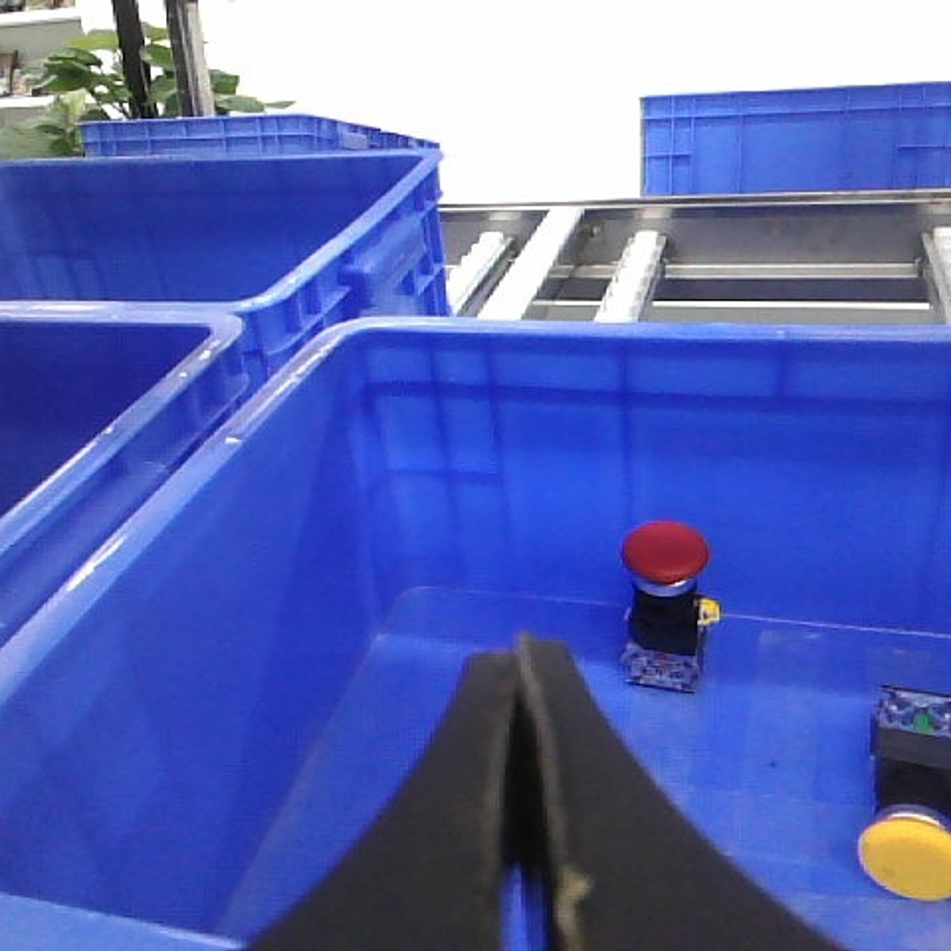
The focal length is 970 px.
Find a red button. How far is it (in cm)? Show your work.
Pixel: (666, 553)
Endpoints: (623, 552), (708, 552)
Size in the image = 708 − 623 = 85 px
Real size ≈ 3.6 cm
Depth = focal length × real size / size in the image = 970 × 3.6 / 85 = 41.1 cm
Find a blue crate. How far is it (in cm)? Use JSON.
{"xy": [846, 137], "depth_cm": 116.7}
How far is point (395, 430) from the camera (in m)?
0.477
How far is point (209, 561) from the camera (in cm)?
34.9
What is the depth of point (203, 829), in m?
0.354
